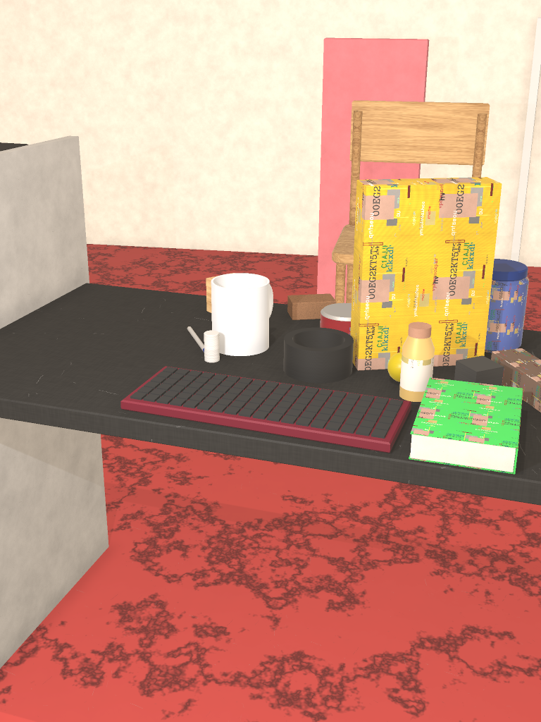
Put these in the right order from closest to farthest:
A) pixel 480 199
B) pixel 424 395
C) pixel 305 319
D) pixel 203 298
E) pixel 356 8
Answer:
pixel 424 395 < pixel 480 199 < pixel 305 319 < pixel 203 298 < pixel 356 8

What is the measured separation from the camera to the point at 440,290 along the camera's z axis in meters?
1.242

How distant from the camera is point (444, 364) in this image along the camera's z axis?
128.6cm

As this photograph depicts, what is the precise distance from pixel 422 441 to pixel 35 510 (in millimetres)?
875

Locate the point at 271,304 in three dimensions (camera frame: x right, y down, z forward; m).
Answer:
(0.002, -0.090, 1.396)

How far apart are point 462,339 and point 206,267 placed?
2878 millimetres

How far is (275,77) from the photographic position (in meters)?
4.011

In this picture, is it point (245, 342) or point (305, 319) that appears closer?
point (245, 342)

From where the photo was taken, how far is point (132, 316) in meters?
1.494

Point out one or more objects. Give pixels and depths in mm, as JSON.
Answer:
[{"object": "cylinder", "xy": [211, 346], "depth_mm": 1284}, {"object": "book", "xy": [468, 425], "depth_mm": 1022}]

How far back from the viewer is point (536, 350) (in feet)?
4.438

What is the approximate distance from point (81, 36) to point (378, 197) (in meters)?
3.371

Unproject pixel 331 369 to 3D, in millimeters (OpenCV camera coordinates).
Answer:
(86, 11, 1219)

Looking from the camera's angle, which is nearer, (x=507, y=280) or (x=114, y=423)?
(x=114, y=423)

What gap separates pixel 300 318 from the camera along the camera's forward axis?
58.26 inches

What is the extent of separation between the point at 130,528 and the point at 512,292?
108.2 centimetres

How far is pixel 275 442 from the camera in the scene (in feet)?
3.465

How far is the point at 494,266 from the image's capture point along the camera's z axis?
1317mm
